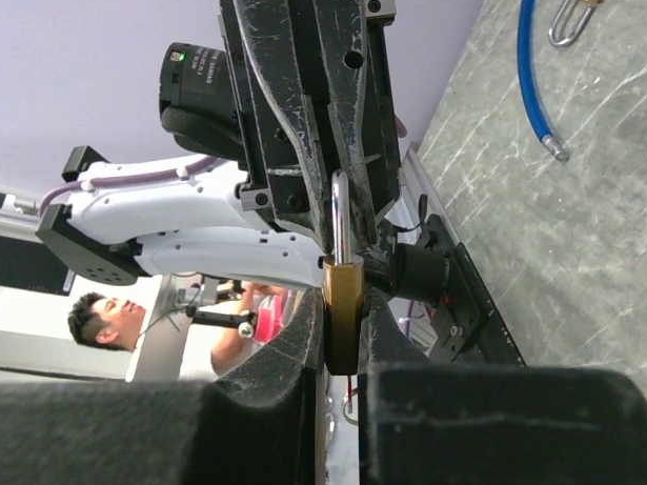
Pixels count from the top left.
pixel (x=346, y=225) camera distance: 13.4 centimetres
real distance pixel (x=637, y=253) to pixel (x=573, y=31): 23.3 centimetres
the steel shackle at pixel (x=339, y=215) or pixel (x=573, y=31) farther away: Pixel (x=573, y=31)
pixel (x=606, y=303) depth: 29.8 centimetres
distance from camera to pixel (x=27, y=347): 327.2 centimetres
